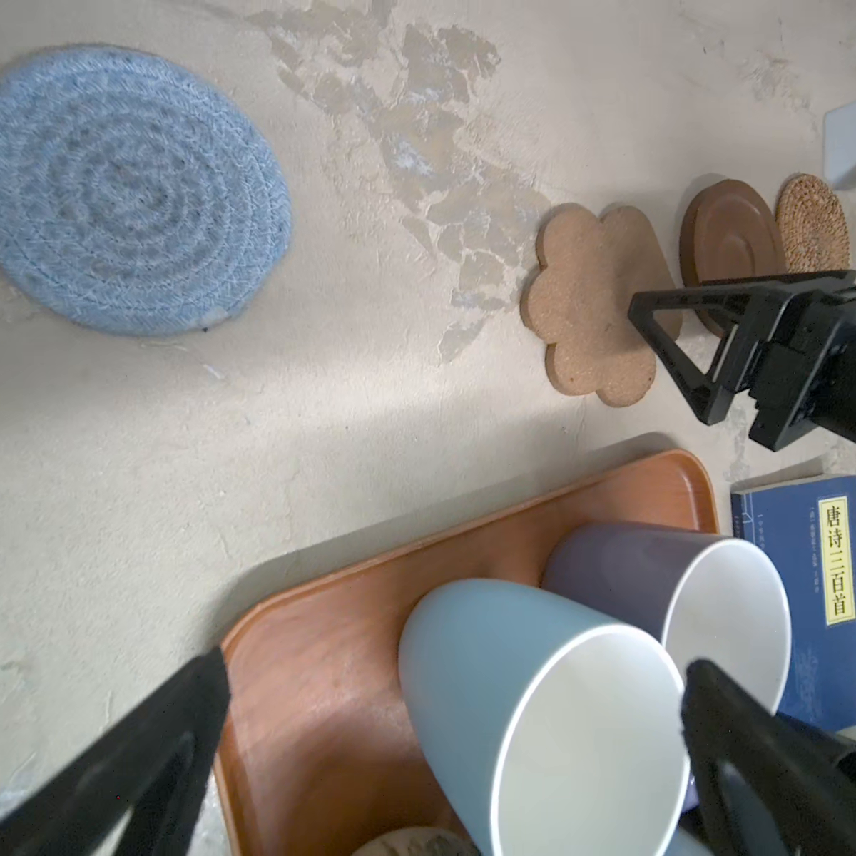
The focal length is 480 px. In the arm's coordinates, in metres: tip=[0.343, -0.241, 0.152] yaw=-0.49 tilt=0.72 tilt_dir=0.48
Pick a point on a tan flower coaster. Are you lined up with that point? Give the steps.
Tan flower coaster: pixel (600, 260)
Where the gripper would land if lowered vertically: (311, 565)
Gap right in the picture ≈ 0.164 m
Gap up in the picture ≈ 0.159 m
Picture right, in the arm's axes = (cos(yaw), sin(yaw)) = (cos(-0.49), sin(-0.49)) = (0.882, -0.471)
Picture up, in the arm's axes = (-sin(yaw), cos(yaw)) = (0.471, 0.882)
Move = gap right · picture right + gap up · picture up = 0.164 · (0.882, -0.471) + 0.159 · (0.471, 0.882) = (0.220, 0.063) m
New position = tip + move = (0.343, -0.241) + (0.220, 0.063) = (0.563, -0.178) m
Length of the move = √(0.220² + 0.063²) = 0.229 m
Lined up (within 0.02 m)? 0.229 ≥ 0.02, so no
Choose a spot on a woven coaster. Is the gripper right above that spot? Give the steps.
Woven coaster: pixel (120, 173)
Where the gripper would land if lowered vertically: (311, 565)
Gap right in the picture ≈ -0.079 m
Gap up in the picture ≈ 0.146 m
Picture right, in the arm's axes = (cos(yaw), sin(yaw)) = (cos(-0.49), sin(-0.49)) = (0.882, -0.471)
Picture up, in the arm's axes = (-sin(yaw), cos(yaw)) = (0.471, 0.882)
Move = gap right · picture right + gap up · picture up = -0.079 · (0.882, -0.471) + 0.146 · (0.471, 0.882) = (-0.001, 0.166) m
New position = tip + move = (0.343, -0.241) + (-0.001, 0.166) = (0.342, -0.075) m
Length of the move = √((-0.001)² + 0.166²) = 0.166 m
Lined up (within 0.02 m)? 0.166 ≥ 0.02, so no
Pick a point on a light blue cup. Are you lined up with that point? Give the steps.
Light blue cup: pixel (600, 750)
Where the gripper would land if lowered vertically: (311, 565)
Gap right in the picture ≈ 0.096 m
Gap up in the picture ≈ -0.060 m
Picture right, in the arm's axes = (cos(yaw), sin(yaw)) = (cos(-0.49), sin(-0.49)) = (0.882, -0.471)
Picture up, in the arm's axes = (-sin(yaw), cos(yaw)) = (0.471, 0.882)
Move = gap right · picture right + gap up · picture up = 0.096 · (0.882, -0.471) + (-0.060) · (0.471, 0.882) = (0.056, -0.098) m
New position = tip + move = (0.343, -0.241) + (0.056, -0.098) = (0.399, -0.339) m
Length of the move = √(0.056² + (-0.098)²) = 0.113 m
Lined up (within 0.02 m)? 0.113 ≥ 0.02, so no
